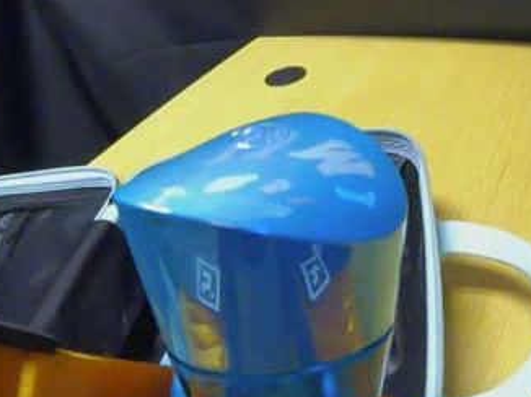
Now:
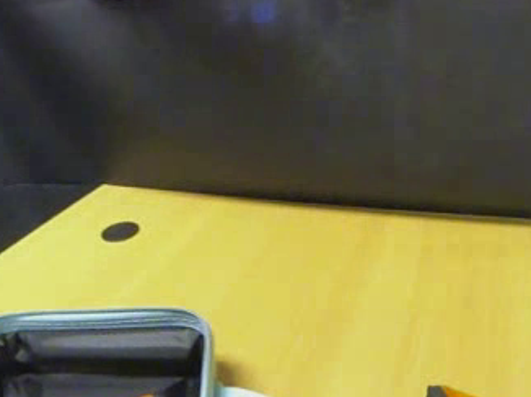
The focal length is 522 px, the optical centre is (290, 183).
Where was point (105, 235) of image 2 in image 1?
[269, 80]
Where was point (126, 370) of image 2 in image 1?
hidden
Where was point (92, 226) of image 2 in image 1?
[253, 74]
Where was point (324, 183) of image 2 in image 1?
[511, 20]
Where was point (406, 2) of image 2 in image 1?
out of view
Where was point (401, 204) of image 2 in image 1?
out of view
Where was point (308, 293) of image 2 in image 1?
[512, 129]
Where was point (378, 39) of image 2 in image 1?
out of view
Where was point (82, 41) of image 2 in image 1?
out of view
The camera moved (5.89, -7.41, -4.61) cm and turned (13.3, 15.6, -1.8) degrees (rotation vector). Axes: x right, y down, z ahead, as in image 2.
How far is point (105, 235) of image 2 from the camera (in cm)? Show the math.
Same point in image 1: (269, 80)
Lens distortion: too large to triangulate
Estimated depth ≈ 68.9 cm
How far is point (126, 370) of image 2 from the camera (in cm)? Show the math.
Same point in image 1: hidden, so can't triangulate
Estimated depth ≈ 41.0 cm
